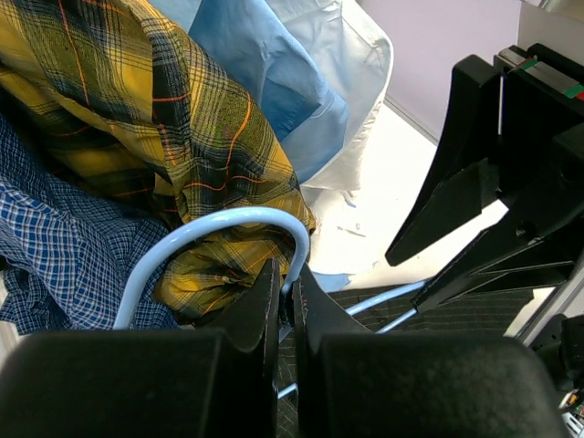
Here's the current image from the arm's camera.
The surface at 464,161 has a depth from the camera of 17.7 cm.
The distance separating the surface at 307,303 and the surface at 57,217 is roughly 19.1 cm.
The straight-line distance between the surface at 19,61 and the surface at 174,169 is 17.1 cm.
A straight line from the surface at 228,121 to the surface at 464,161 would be 16.2 cm long.
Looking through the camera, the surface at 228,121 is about 25.9 cm away.
